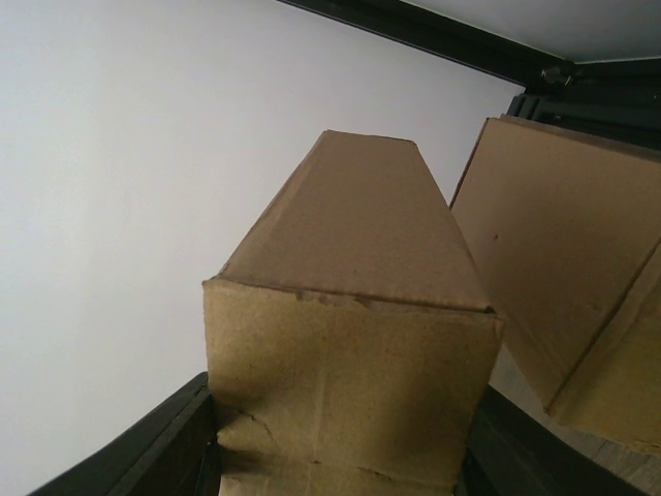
<question>Give the depth of the spot at [38, 445] relative to the camera. Roughly is fine.</question>
<answer>60 cm</answer>
<question>please estimate depth for the spot at [621, 315]
Roughly is fine.</question>
<answer>12 cm</answer>
<question>the depth at the spot at [214, 377]? Roughly is fine.</question>
<answer>7 cm</answer>
<question>Give me the difference in range between the spot at [177, 107] and the spot at [655, 180], the first being farther. Roughly is fine.</question>
<answer>29 cm</answer>
<question>I need the actual distance from the spot at [548, 142] to the spot at [621, 315], not the on-screen one. Roughly is fine.</question>
<answer>10 cm</answer>
